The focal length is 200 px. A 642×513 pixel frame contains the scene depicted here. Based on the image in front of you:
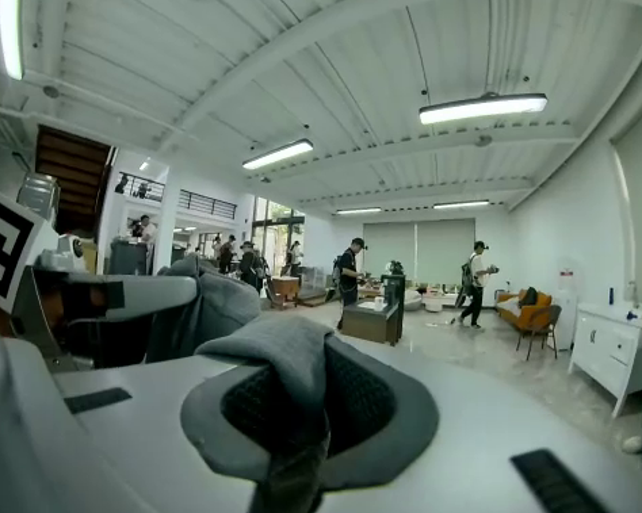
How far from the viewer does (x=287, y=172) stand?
355.6 centimetres

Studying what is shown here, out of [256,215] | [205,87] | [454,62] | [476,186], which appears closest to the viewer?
[454,62]

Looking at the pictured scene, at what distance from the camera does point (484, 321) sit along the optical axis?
12.332ft

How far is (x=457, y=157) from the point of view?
8.817ft

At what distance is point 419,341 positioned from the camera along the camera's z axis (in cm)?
301.4

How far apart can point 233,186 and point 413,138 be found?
337.0 cm

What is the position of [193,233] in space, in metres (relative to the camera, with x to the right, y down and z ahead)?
(-3.057, -0.501, 4.407)

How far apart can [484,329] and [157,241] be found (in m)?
5.98

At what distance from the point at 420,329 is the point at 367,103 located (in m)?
3.75

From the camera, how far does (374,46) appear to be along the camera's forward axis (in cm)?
113.2

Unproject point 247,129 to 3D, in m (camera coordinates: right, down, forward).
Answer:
(-1.016, -1.735, 2.409)

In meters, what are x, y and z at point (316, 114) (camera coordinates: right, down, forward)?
(-0.048, -1.658, 2.075)

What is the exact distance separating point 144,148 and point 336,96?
9.907ft

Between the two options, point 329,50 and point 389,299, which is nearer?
point 329,50

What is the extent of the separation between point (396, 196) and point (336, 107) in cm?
276.1

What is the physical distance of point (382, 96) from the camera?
1.71 m

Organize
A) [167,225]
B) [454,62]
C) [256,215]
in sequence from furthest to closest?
[256,215] → [167,225] → [454,62]

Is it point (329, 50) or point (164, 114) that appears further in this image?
point (164, 114)

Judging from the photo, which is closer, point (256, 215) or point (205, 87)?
point (205, 87)

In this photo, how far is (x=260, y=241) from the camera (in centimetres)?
465.5

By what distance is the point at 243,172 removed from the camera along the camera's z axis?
3.84 m

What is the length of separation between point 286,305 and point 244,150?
356.4 centimetres

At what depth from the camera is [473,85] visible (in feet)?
4.29
